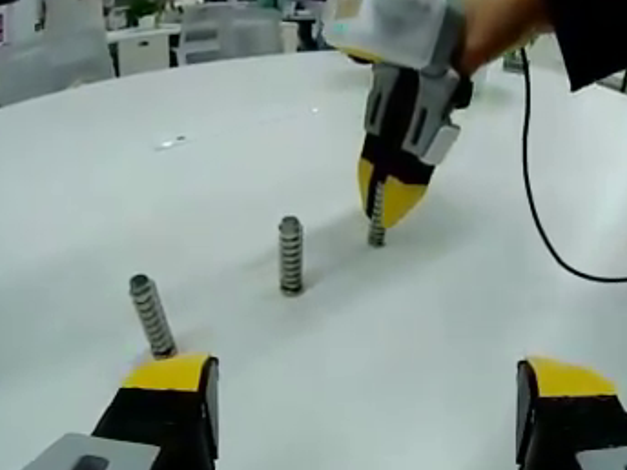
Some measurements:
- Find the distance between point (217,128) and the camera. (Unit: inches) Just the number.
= 22
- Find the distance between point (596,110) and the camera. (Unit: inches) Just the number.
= 34
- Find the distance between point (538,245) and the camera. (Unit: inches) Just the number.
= 12
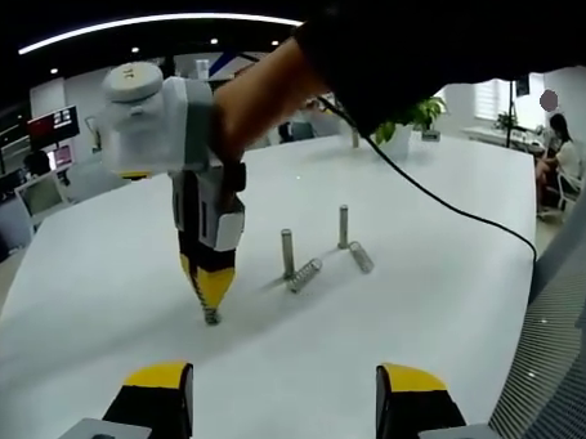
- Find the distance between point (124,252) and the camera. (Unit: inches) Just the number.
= 16
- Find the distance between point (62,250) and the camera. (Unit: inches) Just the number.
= 17
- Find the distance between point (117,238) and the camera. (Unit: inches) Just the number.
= 18
